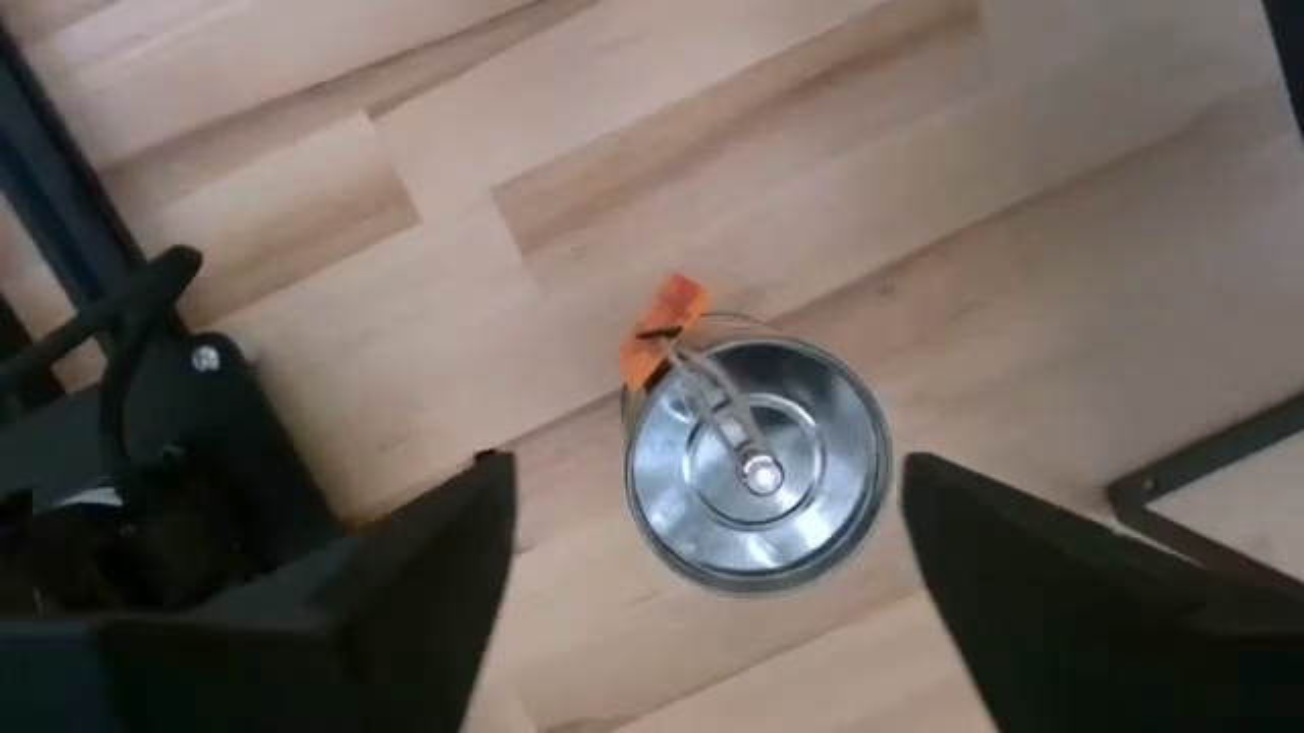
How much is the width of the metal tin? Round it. 8 cm
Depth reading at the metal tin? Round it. 19 cm
